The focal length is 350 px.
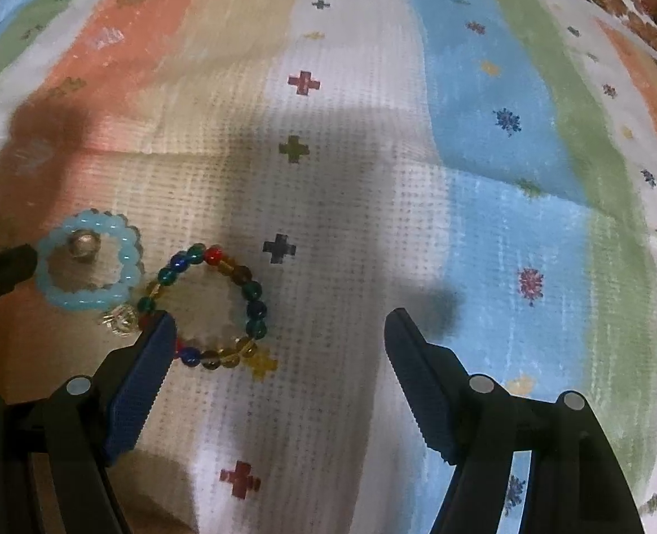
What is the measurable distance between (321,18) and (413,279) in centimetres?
21.2

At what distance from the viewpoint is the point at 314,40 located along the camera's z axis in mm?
212

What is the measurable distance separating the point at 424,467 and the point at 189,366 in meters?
0.120

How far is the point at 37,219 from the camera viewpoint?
0.514 feet

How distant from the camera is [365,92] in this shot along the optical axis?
198mm

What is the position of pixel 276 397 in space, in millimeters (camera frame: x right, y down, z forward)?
(-22, 59, 147)

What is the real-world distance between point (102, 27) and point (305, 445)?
359 mm

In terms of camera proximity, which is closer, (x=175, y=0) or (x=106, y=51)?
(x=106, y=51)

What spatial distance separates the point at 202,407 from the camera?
143mm

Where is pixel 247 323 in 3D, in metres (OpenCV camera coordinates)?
(-0.037, 0.027, 0.155)

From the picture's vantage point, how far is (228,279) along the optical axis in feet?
0.530

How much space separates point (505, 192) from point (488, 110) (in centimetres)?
7.0

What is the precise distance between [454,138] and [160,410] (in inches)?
8.65

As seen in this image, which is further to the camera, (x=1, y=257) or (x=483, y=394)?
(x=1, y=257)

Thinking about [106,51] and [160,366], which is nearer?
[160,366]

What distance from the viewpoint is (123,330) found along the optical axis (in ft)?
0.486

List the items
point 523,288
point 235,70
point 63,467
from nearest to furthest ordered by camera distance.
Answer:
1. point 63,467
2. point 523,288
3. point 235,70

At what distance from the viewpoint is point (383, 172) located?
175mm

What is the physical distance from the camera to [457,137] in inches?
7.61

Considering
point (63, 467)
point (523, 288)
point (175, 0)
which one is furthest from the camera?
point (175, 0)

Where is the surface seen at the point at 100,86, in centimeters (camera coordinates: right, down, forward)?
(-16.5, -13.0, 18.7)

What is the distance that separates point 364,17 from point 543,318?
25.3 cm

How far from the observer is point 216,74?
195 millimetres
